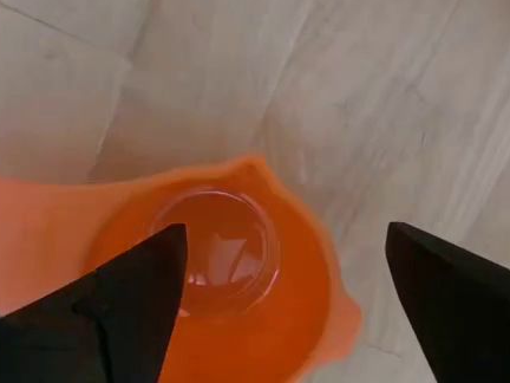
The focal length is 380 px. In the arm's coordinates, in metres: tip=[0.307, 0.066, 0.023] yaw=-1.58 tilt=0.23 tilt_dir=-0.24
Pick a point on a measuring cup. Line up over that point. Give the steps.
Measuring cup: at (224, 270)
Going straight down, the gripper lands at: (283, 232)
Offset right in the picture ≈ -0.018 m
Offset up in the picture ≈ -0.021 m
Picture right, in the arm's axes = (cos(yaw), sin(yaw)) = (cos(-1.58), sin(-1.58)) = (-0.009, -1.000)
Picture up, in the arm's axes = (-sin(yaw), cos(yaw)) = (1.000, -0.009)
Move = offset right * picture right + offset up * picture up = -0.018 * (-0.009, -1.000) + (-0.021) * (1.000, -0.009) = (-0.021, 0.018) m
Target = tip + move = (0.307, 0.066) + (-0.021, 0.018) = (0.286, 0.084) m
Length of the move = sqrt((-0.021)^2 + 0.018^2) = 0.028 m
Lined up to begin with (within 0.02 m)? 0.028 >= 0.02, so no
